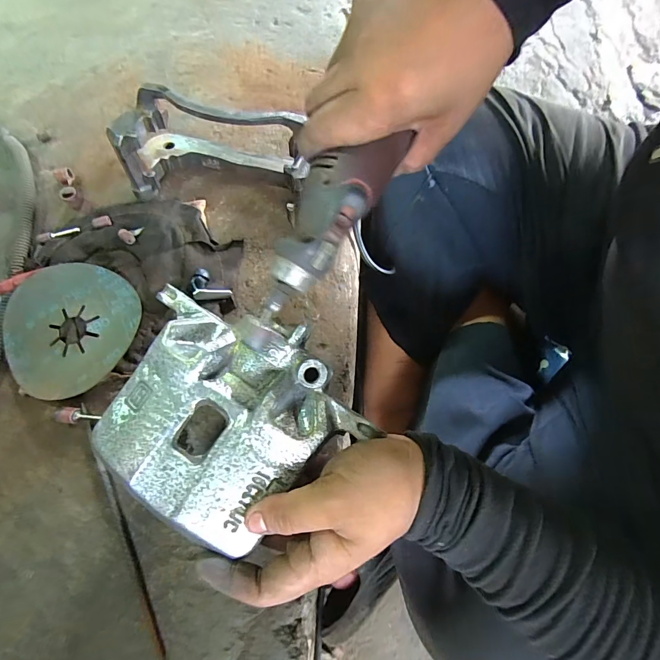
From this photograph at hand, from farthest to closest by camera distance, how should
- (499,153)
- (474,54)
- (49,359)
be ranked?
(499,153)
(49,359)
(474,54)

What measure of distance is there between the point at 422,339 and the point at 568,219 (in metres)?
0.191

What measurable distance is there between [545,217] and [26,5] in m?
0.659

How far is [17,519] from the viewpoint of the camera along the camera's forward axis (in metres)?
0.268

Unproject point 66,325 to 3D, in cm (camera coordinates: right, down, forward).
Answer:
(-21.3, -0.4, 30.9)

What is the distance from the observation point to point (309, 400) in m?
0.227

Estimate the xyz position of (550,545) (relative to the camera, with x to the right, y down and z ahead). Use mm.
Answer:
(115, 113, 195)

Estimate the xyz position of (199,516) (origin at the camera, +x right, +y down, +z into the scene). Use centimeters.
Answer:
(-7.1, 10.2, 20.7)

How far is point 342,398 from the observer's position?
315mm

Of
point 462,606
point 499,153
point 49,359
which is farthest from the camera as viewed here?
point 499,153

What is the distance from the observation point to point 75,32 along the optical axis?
0.444 meters

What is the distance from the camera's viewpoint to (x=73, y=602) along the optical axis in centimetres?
25.0

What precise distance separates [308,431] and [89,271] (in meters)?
0.239

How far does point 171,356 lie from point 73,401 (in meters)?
0.126

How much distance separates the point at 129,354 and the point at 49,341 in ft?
0.232

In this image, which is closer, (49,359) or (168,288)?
(168,288)

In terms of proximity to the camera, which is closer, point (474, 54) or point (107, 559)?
point (474, 54)

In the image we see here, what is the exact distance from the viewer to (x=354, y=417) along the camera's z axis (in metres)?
0.228

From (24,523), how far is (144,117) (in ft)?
1.061

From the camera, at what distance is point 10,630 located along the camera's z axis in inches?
9.69

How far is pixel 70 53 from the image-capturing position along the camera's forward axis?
431 millimetres

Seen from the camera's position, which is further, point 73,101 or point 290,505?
point 73,101

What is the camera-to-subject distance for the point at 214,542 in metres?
0.208
